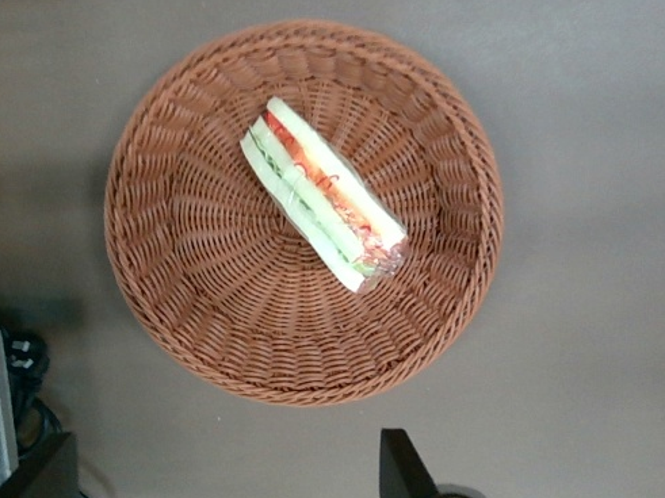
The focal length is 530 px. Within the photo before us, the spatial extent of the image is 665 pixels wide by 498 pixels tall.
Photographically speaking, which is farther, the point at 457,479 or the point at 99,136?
the point at 457,479

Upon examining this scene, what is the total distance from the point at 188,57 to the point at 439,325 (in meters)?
0.27

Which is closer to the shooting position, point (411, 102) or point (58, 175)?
point (411, 102)

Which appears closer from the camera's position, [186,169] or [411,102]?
[411,102]

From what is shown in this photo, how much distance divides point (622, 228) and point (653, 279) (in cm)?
5.8

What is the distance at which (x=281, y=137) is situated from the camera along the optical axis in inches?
14.22

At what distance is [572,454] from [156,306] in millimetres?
413

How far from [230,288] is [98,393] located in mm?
172

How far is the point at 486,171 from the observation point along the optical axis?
14.74 inches

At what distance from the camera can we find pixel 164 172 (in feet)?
1.32

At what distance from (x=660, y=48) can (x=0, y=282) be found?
0.57 metres

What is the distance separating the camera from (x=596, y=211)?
0.45m

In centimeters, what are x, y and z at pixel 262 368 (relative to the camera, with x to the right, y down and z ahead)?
(-5.9, 9.9, 43.5)

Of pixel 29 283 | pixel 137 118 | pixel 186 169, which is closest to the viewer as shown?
pixel 137 118

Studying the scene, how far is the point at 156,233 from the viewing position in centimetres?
41.3

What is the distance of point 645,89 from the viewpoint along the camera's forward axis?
0.42 m

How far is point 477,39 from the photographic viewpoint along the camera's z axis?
401mm

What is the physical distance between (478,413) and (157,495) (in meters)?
0.32

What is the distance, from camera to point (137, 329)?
462 millimetres

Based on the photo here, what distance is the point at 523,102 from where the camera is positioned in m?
0.42

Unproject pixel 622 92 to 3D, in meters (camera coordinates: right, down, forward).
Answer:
(0.226, -0.123, 0.418)

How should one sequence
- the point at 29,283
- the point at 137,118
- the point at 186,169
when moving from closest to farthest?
the point at 137,118 < the point at 186,169 < the point at 29,283

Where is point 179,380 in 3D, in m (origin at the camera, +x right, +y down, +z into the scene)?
(-0.141, 0.121, 0.479)
